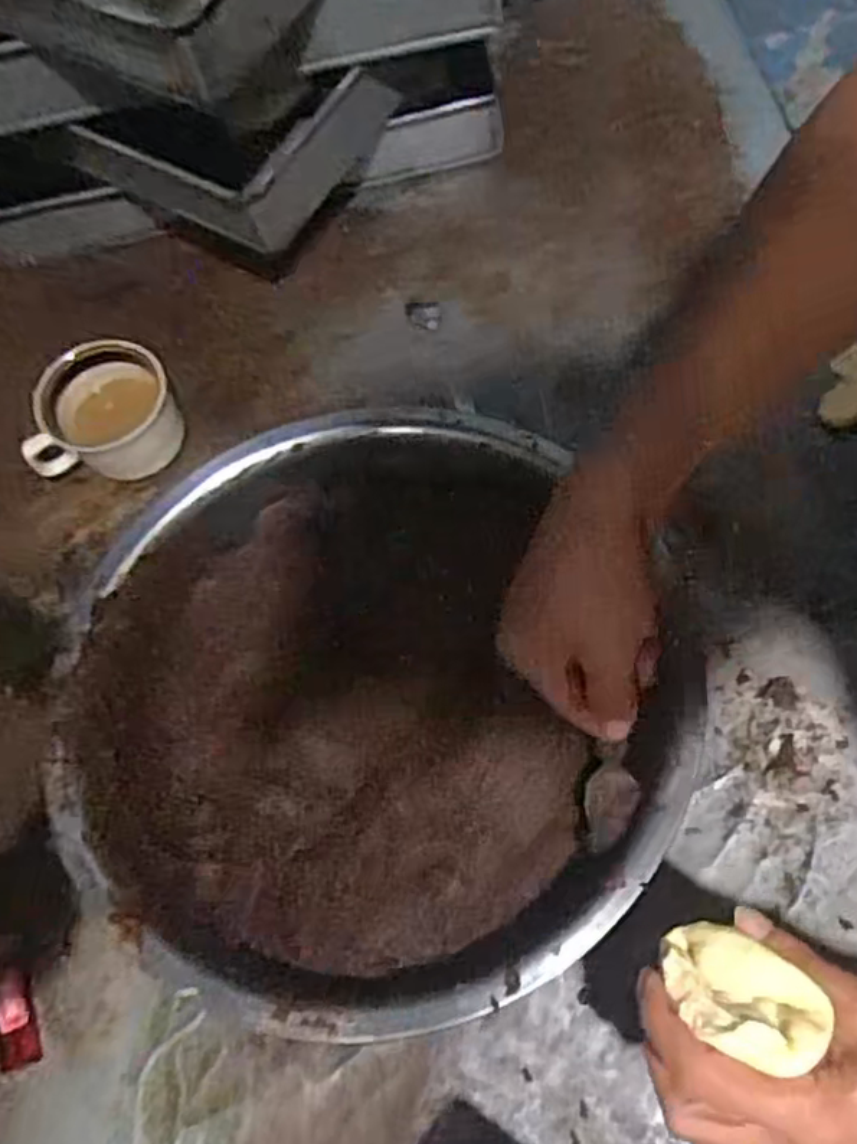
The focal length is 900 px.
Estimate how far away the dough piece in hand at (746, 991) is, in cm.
36.3
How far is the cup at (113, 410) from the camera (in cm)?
65.8
